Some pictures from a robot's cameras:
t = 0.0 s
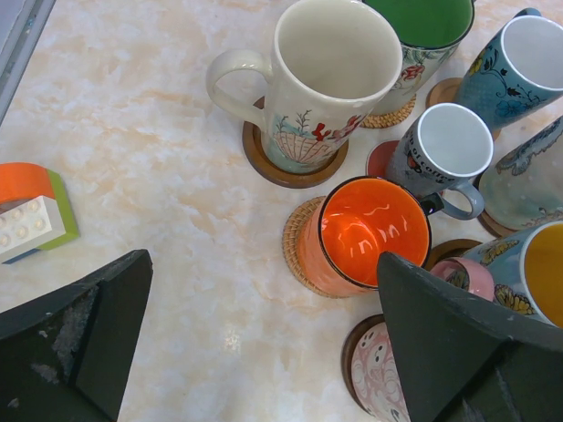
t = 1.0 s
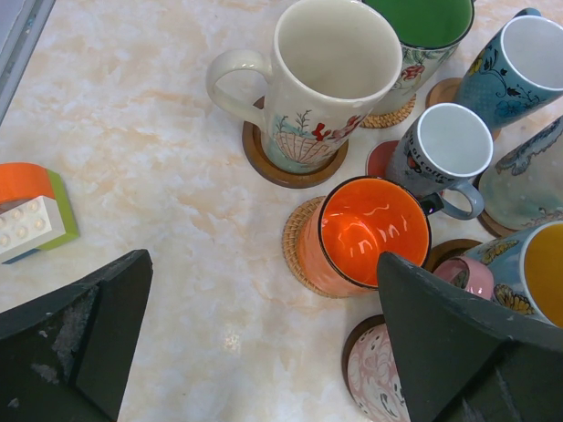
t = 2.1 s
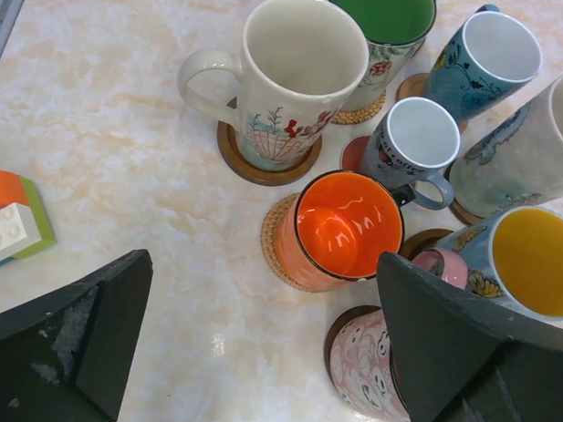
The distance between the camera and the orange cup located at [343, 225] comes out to 38.2 cm.
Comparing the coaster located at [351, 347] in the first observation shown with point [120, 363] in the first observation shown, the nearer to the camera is point [120, 363] in the first observation shown.
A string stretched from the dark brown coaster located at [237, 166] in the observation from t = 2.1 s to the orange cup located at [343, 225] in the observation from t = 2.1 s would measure 11.8 cm.
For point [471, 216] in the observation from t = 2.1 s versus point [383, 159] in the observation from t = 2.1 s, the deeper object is point [471, 216] in the observation from t = 2.1 s.
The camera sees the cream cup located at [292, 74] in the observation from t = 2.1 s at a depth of 35.5 cm.
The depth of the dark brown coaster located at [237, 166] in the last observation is 39.1 cm.
